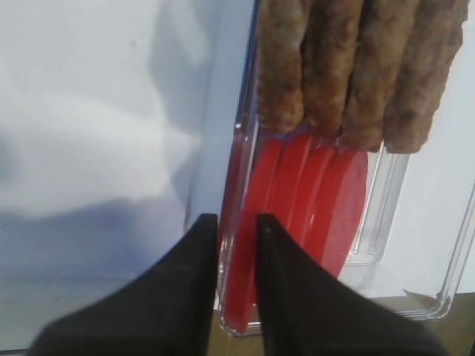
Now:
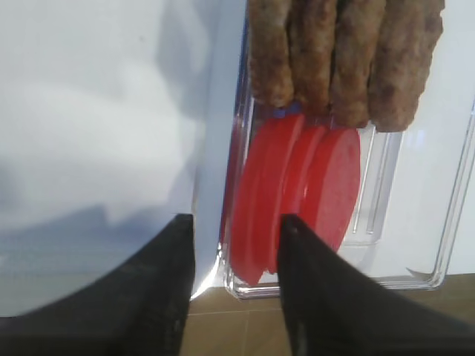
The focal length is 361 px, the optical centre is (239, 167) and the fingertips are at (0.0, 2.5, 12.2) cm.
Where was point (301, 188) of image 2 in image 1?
[310, 212]
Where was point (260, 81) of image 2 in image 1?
[269, 107]
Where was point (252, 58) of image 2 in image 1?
[260, 82]
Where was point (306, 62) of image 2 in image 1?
[320, 86]
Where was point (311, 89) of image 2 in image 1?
[323, 113]
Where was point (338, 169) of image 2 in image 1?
[346, 192]
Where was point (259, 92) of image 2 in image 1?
[266, 118]
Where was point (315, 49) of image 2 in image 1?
[332, 72]
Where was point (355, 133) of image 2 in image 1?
[365, 155]
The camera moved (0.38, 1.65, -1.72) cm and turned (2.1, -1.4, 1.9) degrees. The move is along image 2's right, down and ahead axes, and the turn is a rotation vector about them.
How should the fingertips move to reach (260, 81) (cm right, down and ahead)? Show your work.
In image 1: (269, 107)
Lens distortion: small
Corrected for the turn = (269, 107) rotated by (-2.1, 1.4, -1.9) degrees = (276, 119)
Parallax in y = 119 - 81 = 38 px
Pixels from centre = 119 - 167 = -48 px
Depth = (focal length * move down - pixels from centre * move ahead) / parallax = (361 * 1.65 - (-48) * (-1.72)) / 38 = (595.65 - 82.56) / 38 = 513.09 / 38 = 13.5 cm
Right of the camera = (x - centre x) * depth / focal length = (260 - 239) * 13.5 / 361 = 0.8 cm
Down from the camera = (y - centre y) * depth / focal length = (81 - 167) * 13.5 / 361 = -3.2 cm
From the fingertips = (right, down, depth) - fingertips = (0.8, -3.2, 13.5) - (0.0, 2.5, 12.2) = (0.8, -5.7, 1.3) cm
Between the fingers? no
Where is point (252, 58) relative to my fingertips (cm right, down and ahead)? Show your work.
In image 1: (260, 82)
Lens distortion: small
Corrected for the turn = (260, 82) rotated by (-2.1, 1.4, -1.9) degrees = (266, 95)
Parallax in y = 95 - 58 = 37 px
Pixels from centre = 95 - 167 = -72 px
Depth = (focal length * move down - pixels from centre * move ahead) / parallax = (361 * 1.65 - (-72) * (-1.72)) / 37 = (595.65 - 123.84) / 37 = 471.81 / 37 = 12.8 cm
Right of the camera = (x - centre x) * depth / focal length = (252 - 239) * 12.8 / 361 = 0.5 cm
Down from the camera = (y - centre y) * depth / focal length = (58 - 167) * 12.8 / 361 = -3.9 cm
From the fingertips = (right, down, depth) - fingertips = (0.5, -3.9, 12.8) - (0.0, 2.5, 12.2) = (0.5, -6.4, 0.6) cm
Between the fingers? no
